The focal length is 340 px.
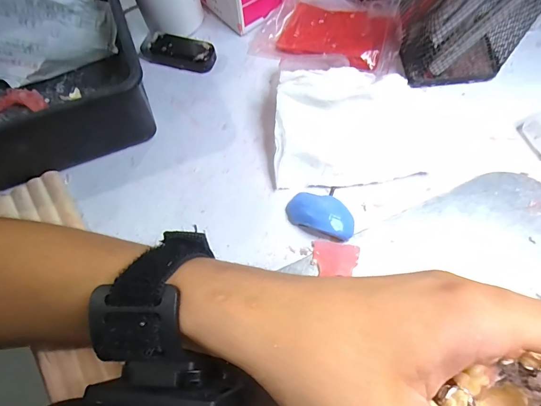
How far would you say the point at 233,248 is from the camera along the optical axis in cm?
22.8

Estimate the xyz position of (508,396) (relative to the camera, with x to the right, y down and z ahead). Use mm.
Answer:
(92, 75, 130)

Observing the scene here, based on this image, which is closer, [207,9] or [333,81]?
[333,81]

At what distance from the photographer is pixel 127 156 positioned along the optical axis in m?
0.260

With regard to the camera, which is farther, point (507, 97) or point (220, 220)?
point (507, 97)

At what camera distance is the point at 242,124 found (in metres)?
0.265

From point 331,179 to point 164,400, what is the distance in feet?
0.526

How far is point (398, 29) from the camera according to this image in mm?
272

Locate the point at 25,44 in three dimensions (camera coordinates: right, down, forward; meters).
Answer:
(-0.202, -0.131, 0.283)

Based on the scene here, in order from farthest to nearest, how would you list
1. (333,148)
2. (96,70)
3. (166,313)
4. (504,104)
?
(96,70)
(504,104)
(333,148)
(166,313)

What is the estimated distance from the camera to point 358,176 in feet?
0.770

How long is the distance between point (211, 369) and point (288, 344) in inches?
2.69

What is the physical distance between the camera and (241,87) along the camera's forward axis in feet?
0.912

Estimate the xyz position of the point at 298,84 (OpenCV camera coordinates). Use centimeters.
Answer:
(1.9, -8.3, 23.8)

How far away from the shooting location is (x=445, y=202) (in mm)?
230

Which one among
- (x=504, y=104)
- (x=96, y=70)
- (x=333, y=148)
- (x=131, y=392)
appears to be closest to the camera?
(x=131, y=392)

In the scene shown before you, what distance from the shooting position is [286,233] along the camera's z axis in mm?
228

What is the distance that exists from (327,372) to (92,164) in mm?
227

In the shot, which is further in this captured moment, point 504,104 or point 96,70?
point 96,70

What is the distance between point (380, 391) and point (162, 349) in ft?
0.263

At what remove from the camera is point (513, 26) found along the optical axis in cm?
23.3

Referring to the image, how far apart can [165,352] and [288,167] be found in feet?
0.464

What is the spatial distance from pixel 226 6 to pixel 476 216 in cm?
25.6
